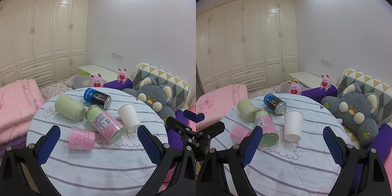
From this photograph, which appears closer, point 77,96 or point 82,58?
point 77,96

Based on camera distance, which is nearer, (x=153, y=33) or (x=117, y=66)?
(x=153, y=33)

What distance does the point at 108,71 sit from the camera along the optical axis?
61.35 inches

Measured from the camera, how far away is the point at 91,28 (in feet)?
4.945

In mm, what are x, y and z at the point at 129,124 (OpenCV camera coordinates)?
(103, 86, 279)

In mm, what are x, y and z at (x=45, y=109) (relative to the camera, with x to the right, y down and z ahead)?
(-228, 51, 359)

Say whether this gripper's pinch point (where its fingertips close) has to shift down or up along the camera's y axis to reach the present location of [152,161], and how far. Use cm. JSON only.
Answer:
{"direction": "down", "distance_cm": 2.4}

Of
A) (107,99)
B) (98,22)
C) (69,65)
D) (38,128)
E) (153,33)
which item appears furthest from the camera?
(69,65)

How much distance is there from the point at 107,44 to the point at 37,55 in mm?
1280

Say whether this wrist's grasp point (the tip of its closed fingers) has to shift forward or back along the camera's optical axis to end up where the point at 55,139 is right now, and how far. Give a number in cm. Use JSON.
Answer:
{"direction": "back", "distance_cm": 3.8}

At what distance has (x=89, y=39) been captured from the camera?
1.695 meters

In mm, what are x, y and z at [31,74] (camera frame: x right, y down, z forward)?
(-1267, -454, 1388)

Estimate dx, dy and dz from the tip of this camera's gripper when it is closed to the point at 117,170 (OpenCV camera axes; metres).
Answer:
(0.050, 0.154, 0.054)

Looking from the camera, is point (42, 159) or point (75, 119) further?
point (75, 119)

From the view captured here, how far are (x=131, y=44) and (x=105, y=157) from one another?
1.338m

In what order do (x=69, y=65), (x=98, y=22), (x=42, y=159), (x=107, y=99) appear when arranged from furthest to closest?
(x=69, y=65) → (x=98, y=22) → (x=107, y=99) → (x=42, y=159)

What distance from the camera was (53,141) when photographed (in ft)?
0.284

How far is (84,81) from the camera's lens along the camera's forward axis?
1247 mm

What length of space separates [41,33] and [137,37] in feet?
5.187

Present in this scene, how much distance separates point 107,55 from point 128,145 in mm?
1544

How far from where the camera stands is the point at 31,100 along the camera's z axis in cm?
73.0

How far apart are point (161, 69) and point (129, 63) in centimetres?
49.9

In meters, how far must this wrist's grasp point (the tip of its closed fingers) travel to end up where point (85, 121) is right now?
0.210

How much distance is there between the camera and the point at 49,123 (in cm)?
30.2

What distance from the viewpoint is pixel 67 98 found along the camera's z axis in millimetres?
328

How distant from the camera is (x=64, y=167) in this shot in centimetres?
18.1

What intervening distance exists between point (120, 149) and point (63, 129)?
0.651ft
